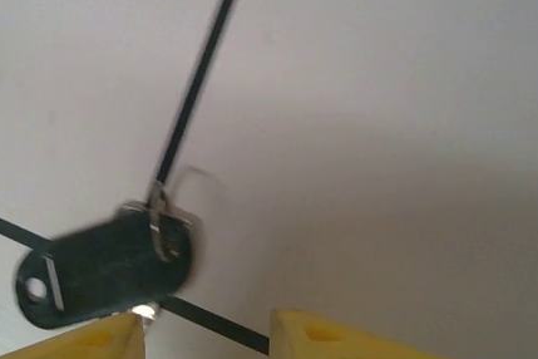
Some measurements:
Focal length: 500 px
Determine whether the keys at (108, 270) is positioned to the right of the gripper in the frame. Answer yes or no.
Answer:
No
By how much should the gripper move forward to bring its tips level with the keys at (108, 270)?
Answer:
3.1 centimetres
